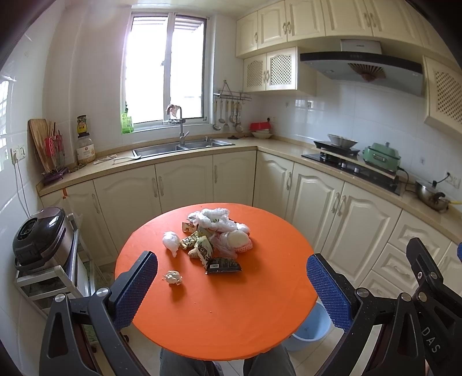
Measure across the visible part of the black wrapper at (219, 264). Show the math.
True size: about 8.3 cm
Edges: (206, 266), (238, 263)
Size in pixels = sqrt((238 - 206)^2 + (266 - 263)^2) = 32 px
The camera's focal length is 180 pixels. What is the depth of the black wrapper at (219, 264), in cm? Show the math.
Depth = focal length * true size / size in pixels = 180 * 8.3 / 32 = 46.7 cm
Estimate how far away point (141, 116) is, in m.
1.354
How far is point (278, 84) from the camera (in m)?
1.361
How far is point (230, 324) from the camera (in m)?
0.314
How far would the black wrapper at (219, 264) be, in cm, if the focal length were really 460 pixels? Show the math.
Depth = focal length * true size / size in pixels = 460 * 8.3 / 32 = 119.3 cm
